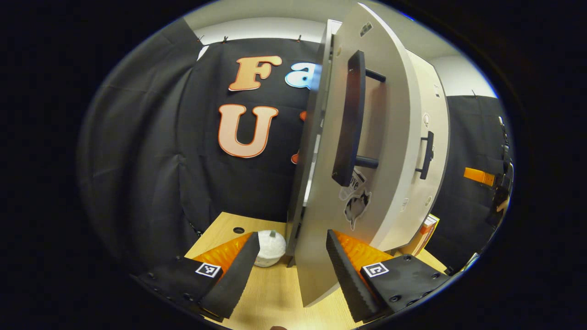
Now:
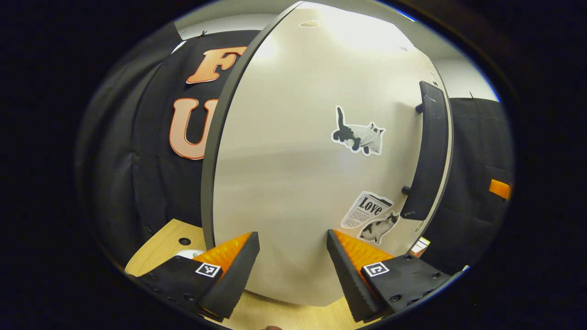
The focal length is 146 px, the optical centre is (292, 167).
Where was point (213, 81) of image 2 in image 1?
[256, 90]
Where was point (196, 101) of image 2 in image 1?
[244, 108]
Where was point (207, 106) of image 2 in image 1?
[255, 111]
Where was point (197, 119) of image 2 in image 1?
[247, 123]
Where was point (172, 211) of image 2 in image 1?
[216, 206]
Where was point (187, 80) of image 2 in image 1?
[229, 88]
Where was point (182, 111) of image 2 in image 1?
[230, 116]
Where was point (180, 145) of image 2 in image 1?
[231, 146]
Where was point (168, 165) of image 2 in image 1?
[217, 164]
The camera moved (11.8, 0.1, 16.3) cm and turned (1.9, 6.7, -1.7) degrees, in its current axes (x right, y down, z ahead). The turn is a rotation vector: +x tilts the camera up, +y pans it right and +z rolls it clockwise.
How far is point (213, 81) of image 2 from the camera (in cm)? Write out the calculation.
Same point in image 1: (256, 90)
Lens distortion: too large to triangulate
Depth by eye ≈ 51.9 cm
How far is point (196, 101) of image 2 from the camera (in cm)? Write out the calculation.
Same point in image 1: (244, 108)
Lens distortion: too large to triangulate
Depth by eye ≈ 51.2 cm
